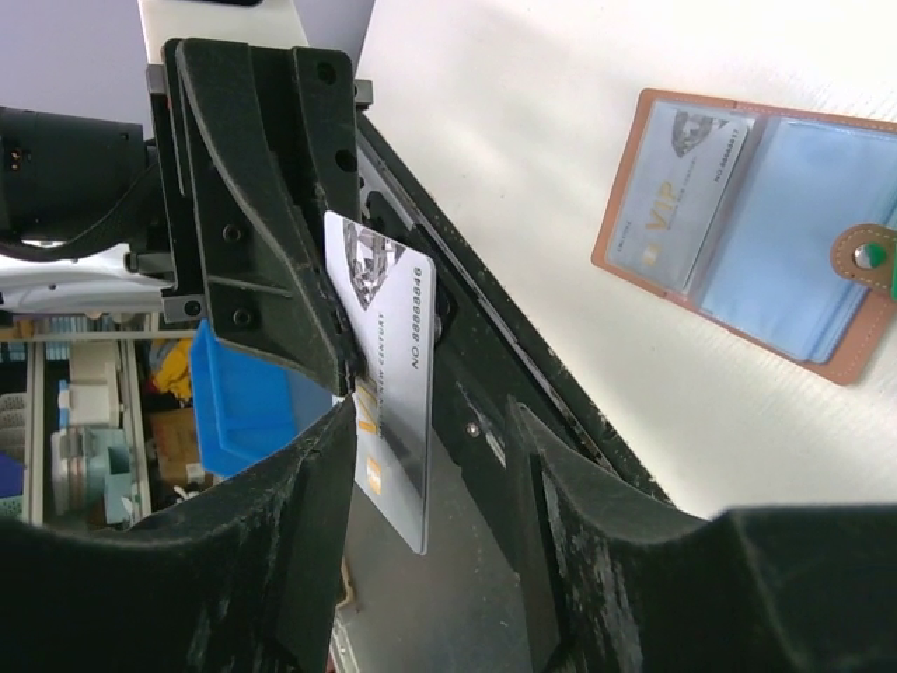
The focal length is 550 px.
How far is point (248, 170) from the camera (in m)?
0.166
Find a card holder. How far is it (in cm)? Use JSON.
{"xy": [736, 195], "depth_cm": 26.3}
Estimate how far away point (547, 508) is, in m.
0.085
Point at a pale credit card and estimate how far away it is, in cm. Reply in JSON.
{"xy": [693, 143], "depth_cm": 28.1}
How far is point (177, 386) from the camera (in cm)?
247.9
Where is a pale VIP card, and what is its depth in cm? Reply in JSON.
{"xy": [384, 281], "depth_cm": 13.4}
